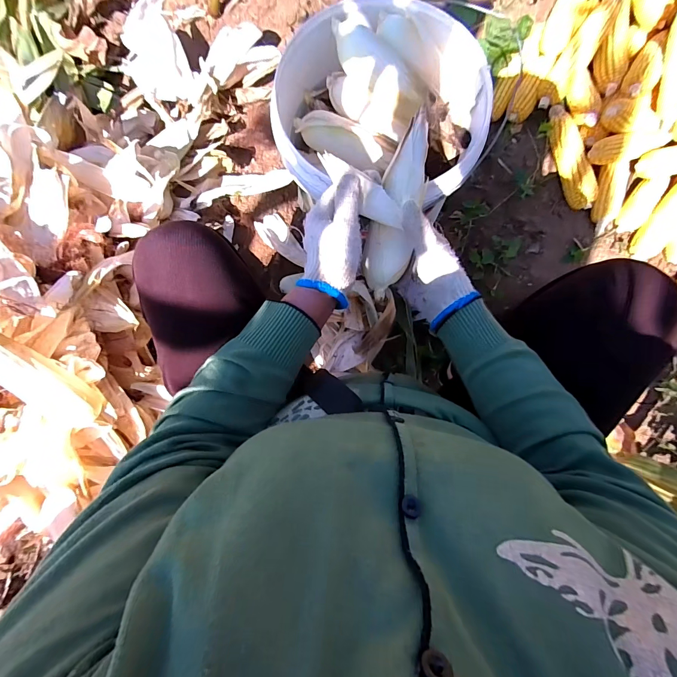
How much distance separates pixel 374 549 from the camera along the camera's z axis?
184mm

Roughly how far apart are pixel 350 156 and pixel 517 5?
0.635 metres

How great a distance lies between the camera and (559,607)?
16.1cm

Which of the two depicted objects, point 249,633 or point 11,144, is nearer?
point 249,633

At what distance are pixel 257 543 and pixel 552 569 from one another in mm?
149

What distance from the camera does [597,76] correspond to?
2.299 ft

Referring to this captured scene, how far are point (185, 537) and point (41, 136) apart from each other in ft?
2.309

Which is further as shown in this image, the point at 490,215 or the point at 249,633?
the point at 490,215

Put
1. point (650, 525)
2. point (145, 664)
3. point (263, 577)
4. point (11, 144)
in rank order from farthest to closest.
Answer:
point (11, 144) → point (650, 525) → point (263, 577) → point (145, 664)

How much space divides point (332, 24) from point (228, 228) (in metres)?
0.409

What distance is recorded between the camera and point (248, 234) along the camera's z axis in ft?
2.549

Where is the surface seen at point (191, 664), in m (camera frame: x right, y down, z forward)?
(-0.055, 0.122, 0.129)

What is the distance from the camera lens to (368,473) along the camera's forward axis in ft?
0.718

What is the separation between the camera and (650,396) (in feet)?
2.293

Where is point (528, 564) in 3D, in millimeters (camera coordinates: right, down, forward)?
(99, 117, 180)

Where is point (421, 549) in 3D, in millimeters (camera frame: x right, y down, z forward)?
(45, 115, 188)

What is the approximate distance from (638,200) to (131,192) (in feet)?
3.211

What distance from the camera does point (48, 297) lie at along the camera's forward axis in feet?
1.661

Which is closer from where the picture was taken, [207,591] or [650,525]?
[207,591]

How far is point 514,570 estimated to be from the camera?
179 mm

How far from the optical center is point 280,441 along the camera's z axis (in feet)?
0.767

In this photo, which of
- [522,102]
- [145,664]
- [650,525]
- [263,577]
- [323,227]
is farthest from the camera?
[522,102]

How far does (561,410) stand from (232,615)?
0.307m
